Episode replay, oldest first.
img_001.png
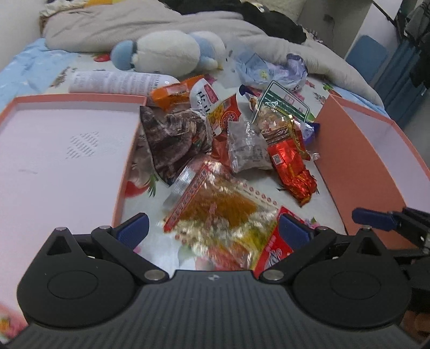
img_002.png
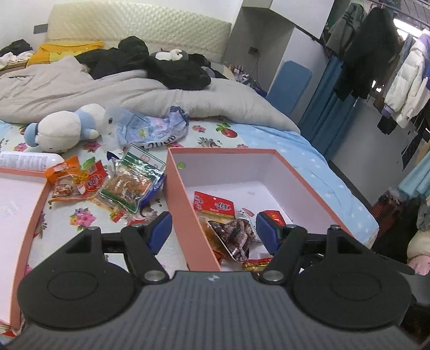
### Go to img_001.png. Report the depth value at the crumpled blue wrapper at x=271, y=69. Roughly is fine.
Roughly 50 centimeters.

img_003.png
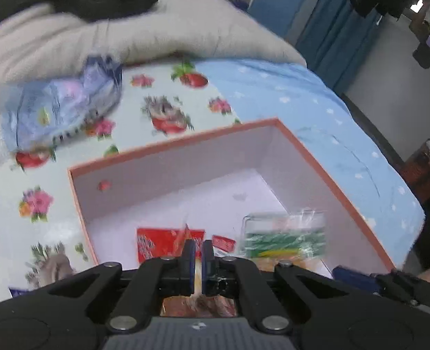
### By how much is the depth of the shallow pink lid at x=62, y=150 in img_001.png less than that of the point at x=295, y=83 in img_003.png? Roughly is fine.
49 centimeters.

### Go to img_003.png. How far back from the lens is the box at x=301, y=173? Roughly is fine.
Roughly 37 centimeters.

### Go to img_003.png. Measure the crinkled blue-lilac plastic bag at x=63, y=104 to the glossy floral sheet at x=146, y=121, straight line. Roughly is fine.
Roughly 16 centimeters.

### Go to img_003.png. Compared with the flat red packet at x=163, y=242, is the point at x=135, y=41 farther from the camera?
Yes.

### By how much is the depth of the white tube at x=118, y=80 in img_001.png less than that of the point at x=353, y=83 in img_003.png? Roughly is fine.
166 centimeters.

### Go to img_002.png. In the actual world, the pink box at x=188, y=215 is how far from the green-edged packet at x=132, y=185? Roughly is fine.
Roughly 17 centimeters.

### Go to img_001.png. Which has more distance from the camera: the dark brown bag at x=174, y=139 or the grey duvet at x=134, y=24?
The grey duvet.

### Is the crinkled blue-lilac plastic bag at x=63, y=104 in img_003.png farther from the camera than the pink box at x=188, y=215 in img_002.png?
Yes.

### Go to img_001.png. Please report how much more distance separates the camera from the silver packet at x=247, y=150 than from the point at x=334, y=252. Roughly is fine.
Roughly 17 centimeters.

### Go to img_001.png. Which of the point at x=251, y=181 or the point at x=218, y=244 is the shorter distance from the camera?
The point at x=218, y=244.

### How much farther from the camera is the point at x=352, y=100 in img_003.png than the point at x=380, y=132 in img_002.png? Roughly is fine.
46 centimeters.

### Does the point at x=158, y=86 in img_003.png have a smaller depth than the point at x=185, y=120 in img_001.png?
No.

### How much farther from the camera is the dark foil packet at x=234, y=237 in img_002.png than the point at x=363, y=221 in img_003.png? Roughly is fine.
6 centimeters.

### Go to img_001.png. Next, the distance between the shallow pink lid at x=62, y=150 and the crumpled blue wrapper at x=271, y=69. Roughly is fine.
Roughly 53 centimeters.

